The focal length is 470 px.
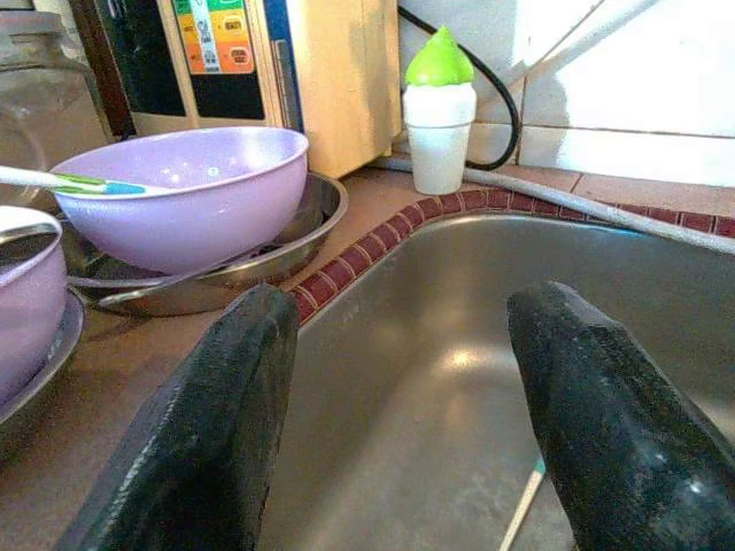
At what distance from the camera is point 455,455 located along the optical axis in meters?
0.343

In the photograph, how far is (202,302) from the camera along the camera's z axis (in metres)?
0.233

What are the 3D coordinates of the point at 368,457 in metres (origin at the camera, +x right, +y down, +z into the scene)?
(0.001, 0.130, 0.318)

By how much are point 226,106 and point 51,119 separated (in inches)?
4.98

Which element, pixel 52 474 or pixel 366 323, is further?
pixel 366 323

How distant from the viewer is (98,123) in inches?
14.39

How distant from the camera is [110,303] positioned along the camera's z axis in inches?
9.05

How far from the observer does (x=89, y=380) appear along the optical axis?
0.202 m

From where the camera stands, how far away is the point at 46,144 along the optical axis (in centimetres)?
34.0

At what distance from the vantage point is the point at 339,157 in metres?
0.354

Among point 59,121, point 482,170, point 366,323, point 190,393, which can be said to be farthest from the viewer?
point 482,170

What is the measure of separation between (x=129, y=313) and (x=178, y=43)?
222 mm

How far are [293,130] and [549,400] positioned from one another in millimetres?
296

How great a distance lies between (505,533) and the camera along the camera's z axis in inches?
11.41

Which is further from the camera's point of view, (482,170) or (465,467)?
(482,170)

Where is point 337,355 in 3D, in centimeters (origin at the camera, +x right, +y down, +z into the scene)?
(-1.8, 5.2, 28.0)

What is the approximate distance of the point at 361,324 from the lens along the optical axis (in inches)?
11.78

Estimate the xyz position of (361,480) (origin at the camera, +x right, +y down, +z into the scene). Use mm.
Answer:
(-3, 140, 306)

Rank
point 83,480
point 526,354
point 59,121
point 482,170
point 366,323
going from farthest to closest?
point 482,170 > point 59,121 > point 366,323 > point 83,480 > point 526,354

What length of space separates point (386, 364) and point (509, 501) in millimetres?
123

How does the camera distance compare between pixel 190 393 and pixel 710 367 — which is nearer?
pixel 190 393

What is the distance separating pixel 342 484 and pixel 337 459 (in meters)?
0.018

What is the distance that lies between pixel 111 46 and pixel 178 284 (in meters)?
0.298
